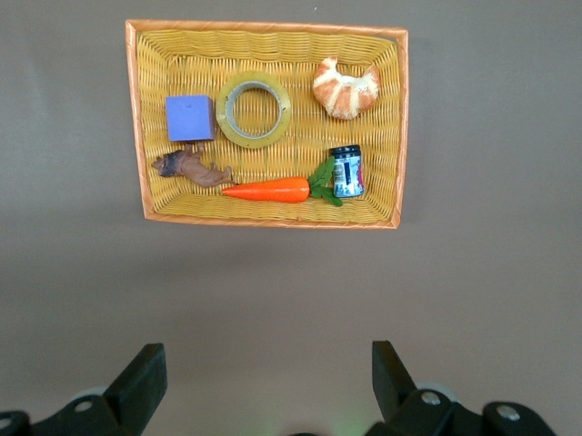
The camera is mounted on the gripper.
> where's the orange carrot at (289, 190) from the tool tip, lateral vertical and depth
A rough figure will do. Write numbers in words.
Right by nine millimetres, up by sixty millimetres, forward by four hundred three millimetres
> In the wrist view, how should the gripper be shifted to sit in line with the croissant at (346, 95)? A rough figure will do. Write numbers in words.
Right by ninety-three millimetres, up by one hundred ninety-nine millimetres
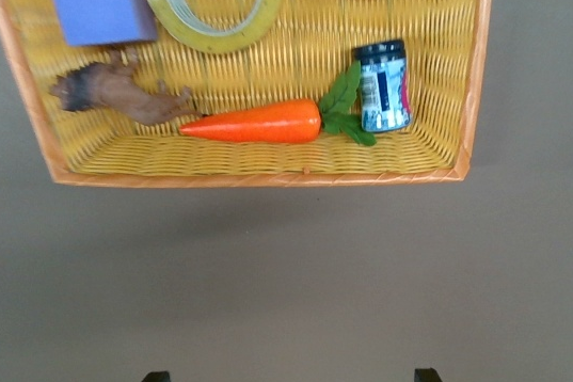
> where's the yellow tray at (439, 11) from the tool tip, lateral vertical and depth
A rough figure will do. Write numbers in words.
Right by one hundred twenty millimetres, up by two hundred thirty millimetres, forward by two hundred thirty-seven millimetres
> In the wrist view, how should the gripper be shifted to sit in line with the orange carrot at (291, 122)? A rough figure will do. Write numbers in words.
Left by fifteen millimetres, up by one hundred thirty-one millimetres
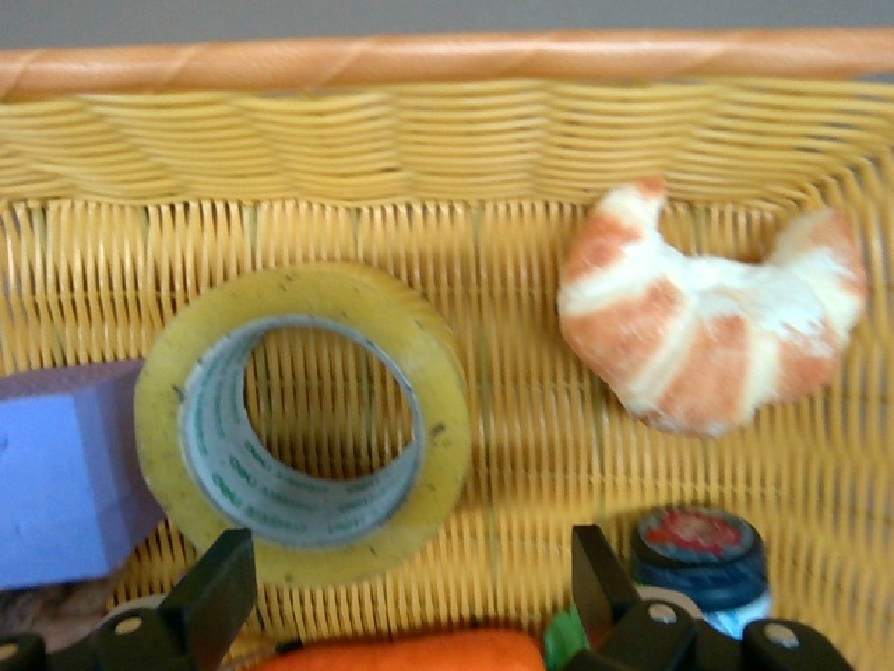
> where's the small can at (703, 552) from the tool tip, lateral vertical and depth
A rough figure will do. Write numbers in words.
Right by one hundred four millimetres, down by twenty-three millimetres, forward by thirty millimetres
> In the wrist view, how should the gripper be shifted to sit in line with the orange carrot at (479, 649)? A rough figure will do. Write numbers in words.
Right by twenty-four millimetres, down by seventy-four millimetres
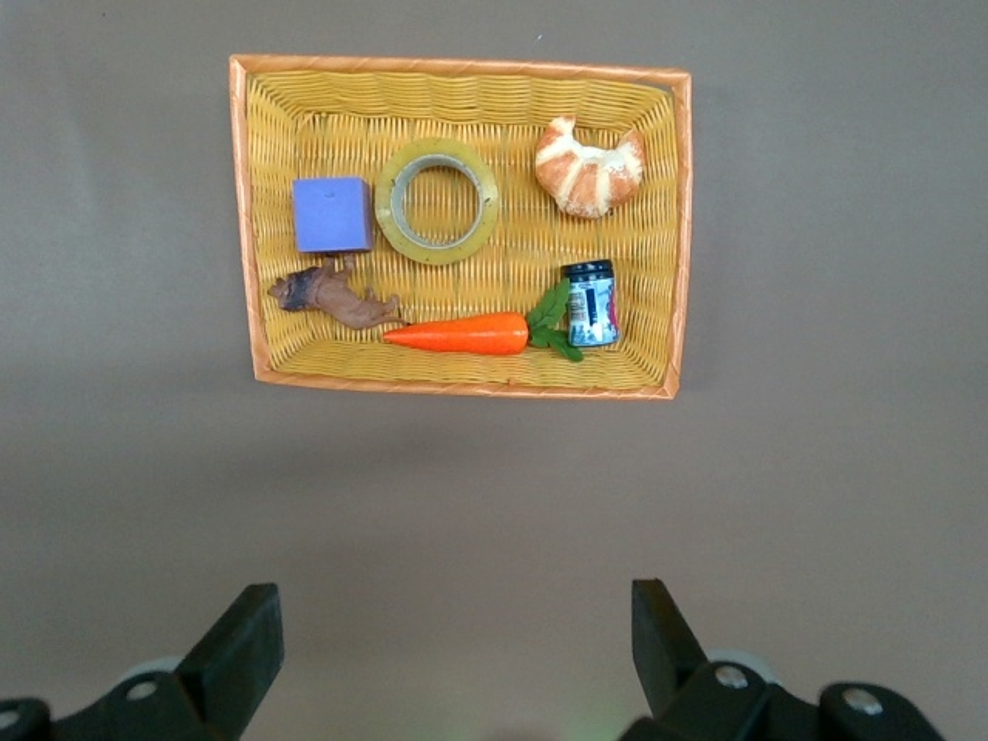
> where's the cube at (331, 204) from the tool tip, lateral vertical and depth
A rough figure will do. Write numbers in words.
Left by one hundred thirty-one millimetres, up by one hundred sixty-five millimetres, forward by three hundred eighty-one millimetres
> In the wrist view, how should the gripper be shifted to sit in line with the orange carrot at (499, 332)? A rough figure will do. Write numbers in words.
Right by seventeen millimetres, up by fifty millimetres
